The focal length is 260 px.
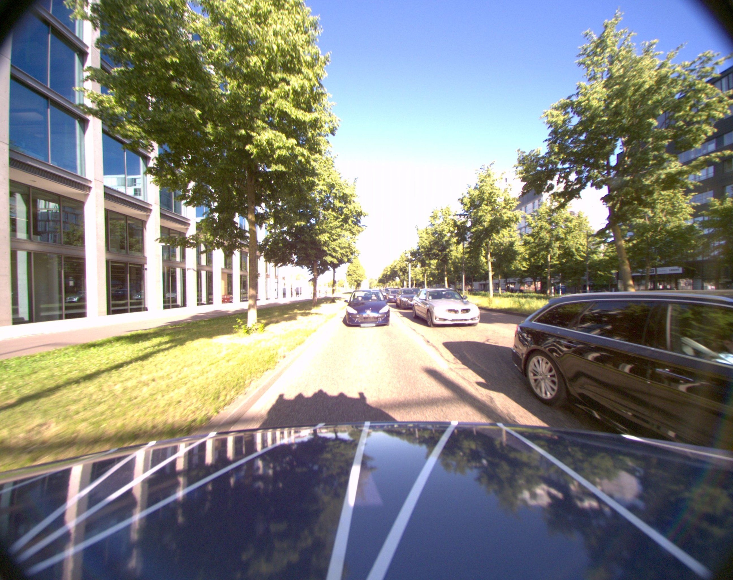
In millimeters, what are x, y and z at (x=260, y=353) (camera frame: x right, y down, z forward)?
(-2596, 1457, 6207)

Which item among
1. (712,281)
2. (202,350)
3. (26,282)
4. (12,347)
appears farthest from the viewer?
(712,281)

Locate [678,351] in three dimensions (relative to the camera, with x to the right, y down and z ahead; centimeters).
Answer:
(273, 52, 227)

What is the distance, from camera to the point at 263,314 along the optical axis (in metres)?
15.9

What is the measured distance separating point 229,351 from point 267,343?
3.36 feet

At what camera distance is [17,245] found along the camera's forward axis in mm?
11898

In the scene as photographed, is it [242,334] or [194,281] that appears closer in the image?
[242,334]

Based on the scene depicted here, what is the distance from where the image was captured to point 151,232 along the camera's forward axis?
56.7ft

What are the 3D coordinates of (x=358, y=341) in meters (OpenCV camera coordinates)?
(-0.31, 1.50, 8.02)

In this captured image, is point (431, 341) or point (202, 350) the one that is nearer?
point (202, 350)

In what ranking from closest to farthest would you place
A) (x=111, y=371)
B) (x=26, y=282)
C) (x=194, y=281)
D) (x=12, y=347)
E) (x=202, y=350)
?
1. (x=111, y=371)
2. (x=202, y=350)
3. (x=12, y=347)
4. (x=26, y=282)
5. (x=194, y=281)

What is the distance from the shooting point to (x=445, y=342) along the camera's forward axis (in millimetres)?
7697

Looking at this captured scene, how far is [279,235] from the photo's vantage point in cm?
1524

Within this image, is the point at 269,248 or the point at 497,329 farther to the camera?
the point at 269,248

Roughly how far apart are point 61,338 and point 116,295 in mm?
10056

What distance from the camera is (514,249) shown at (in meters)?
38.1

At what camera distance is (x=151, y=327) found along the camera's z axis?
1138 cm

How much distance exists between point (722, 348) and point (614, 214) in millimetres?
9695

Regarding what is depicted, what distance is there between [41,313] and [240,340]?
15.4 meters

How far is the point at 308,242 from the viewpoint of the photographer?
52.7 ft

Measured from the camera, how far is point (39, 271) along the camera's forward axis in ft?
46.1

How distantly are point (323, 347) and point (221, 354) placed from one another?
252cm

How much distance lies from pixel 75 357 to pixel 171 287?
17.3 metres
